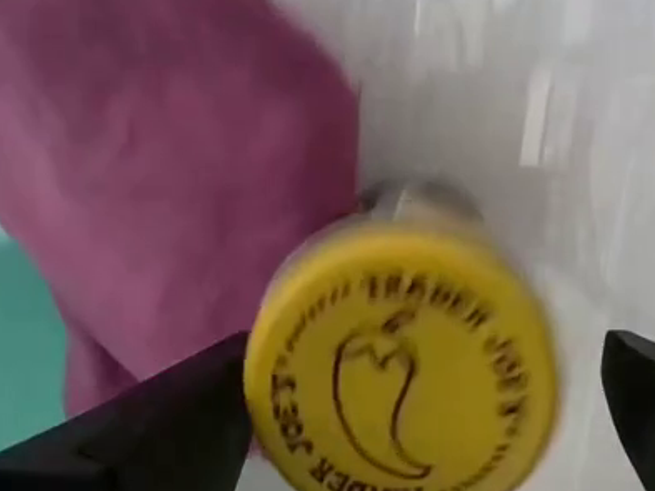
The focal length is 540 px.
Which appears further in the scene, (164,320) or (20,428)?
(20,428)

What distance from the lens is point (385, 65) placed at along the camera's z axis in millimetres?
171

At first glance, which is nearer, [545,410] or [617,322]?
[545,410]

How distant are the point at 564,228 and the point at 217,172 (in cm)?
11.2

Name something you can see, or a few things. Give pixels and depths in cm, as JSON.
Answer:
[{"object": "yellow-lidded jar", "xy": [402, 381], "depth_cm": 7.6}]

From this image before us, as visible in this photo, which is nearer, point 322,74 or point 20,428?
point 322,74

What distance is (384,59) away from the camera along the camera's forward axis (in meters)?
0.170

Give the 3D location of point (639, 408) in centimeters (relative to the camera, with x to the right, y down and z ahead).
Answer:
(5.3, 2.8, 8.5)

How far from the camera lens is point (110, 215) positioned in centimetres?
13.9

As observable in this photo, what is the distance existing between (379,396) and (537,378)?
23 millimetres

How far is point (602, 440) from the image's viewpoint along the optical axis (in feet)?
0.603

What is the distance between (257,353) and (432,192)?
4.40 inches

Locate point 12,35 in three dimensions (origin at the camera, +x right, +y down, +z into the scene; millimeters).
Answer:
(-65, -44, 122)

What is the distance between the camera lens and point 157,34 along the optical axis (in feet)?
0.381

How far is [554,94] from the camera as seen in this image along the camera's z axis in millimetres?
164

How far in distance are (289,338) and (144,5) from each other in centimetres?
7.8

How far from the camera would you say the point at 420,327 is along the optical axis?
7.4cm

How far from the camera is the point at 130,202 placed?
136 millimetres
